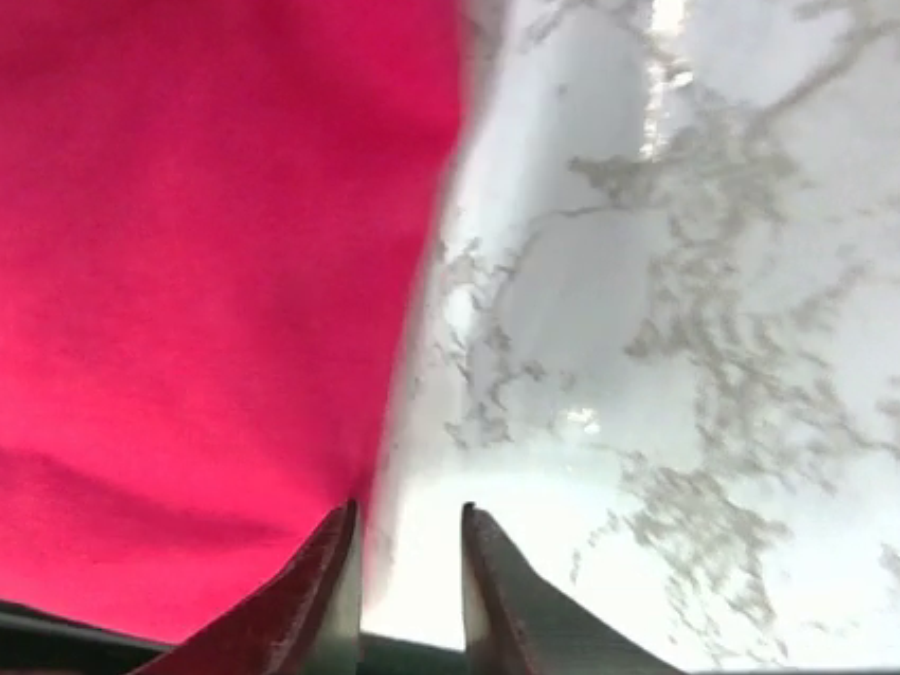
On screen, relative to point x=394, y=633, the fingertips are higher.
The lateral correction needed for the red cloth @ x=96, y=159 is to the left.
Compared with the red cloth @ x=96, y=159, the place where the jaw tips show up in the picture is lower.
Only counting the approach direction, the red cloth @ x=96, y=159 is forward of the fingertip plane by 37 mm.
